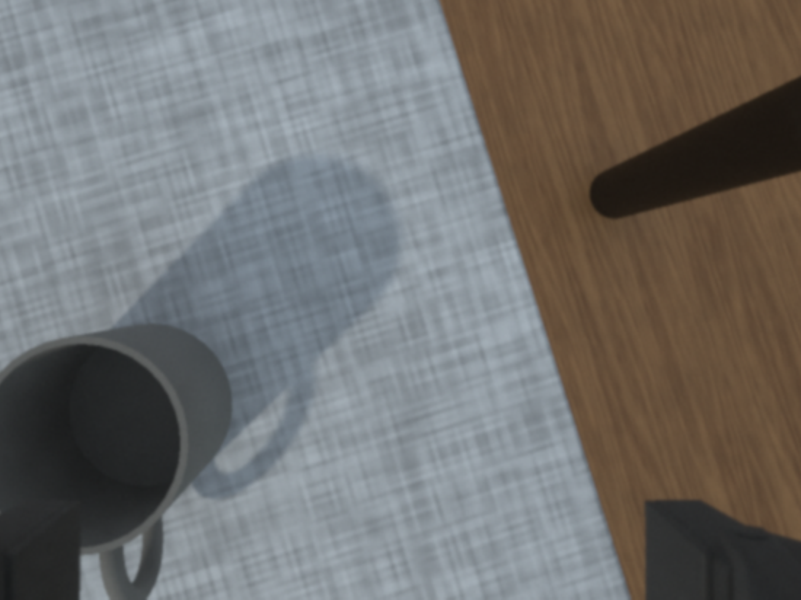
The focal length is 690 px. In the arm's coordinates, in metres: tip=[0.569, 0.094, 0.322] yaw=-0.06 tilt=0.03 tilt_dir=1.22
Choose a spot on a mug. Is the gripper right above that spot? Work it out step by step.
Mug: at (104, 436)
Where the gripper would land: (369, 375)
Gap right in the image ≈ -0.137 m
Gap up in the image ≈ -0.031 m
Image right, in the arm's axes = (cos(yaw), sin(yaw)) = (cos(-0.06), sin(-0.06)) = (0.998, -0.060)
Image up, in the arm's axes = (-sin(yaw), cos(yaw)) = (0.060, 0.998)
Move = gap right * image right + gap up * image up = -0.137 * (0.998, -0.060) + (-0.031) * (0.060, 0.998) = (-0.139, -0.023) m
New position = tip + move = (0.569, 0.094) + (-0.139, -0.023) = (0.430, 0.071) m
Distance to move = sqrt((-0.139)^2 + (-0.023)^2) = 0.141 m
Lined up (within 0.02 m)? 0.141 >= 0.02, so no
